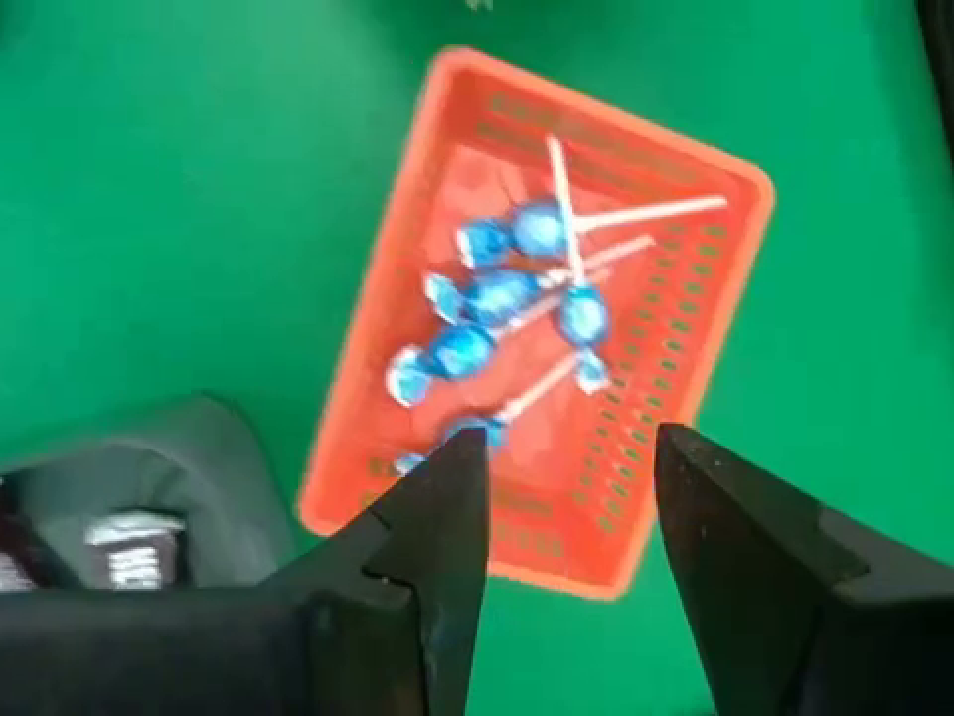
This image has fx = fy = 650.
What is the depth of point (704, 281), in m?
0.22
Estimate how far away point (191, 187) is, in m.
0.23
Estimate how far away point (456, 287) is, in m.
0.25
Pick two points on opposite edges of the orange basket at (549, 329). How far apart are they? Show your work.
Physical size ≈ 11.5 cm
Opposite edges: (365, 282), (704, 388)
Size in the image = √((704 - 365)² + (388 - 282)²) = 355 px
